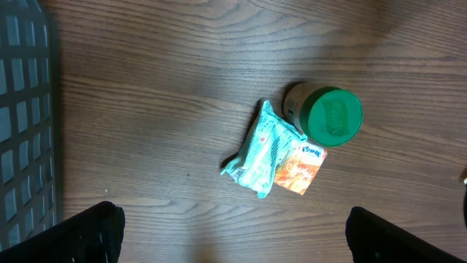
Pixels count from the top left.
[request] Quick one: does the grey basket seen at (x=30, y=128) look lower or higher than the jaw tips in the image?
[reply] higher
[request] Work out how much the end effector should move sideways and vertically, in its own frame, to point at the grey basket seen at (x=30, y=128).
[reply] 7.5 inches to the left, 0.8 inches down
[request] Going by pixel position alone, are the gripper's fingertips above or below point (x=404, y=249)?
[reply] above
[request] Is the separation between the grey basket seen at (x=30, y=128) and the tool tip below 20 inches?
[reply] yes
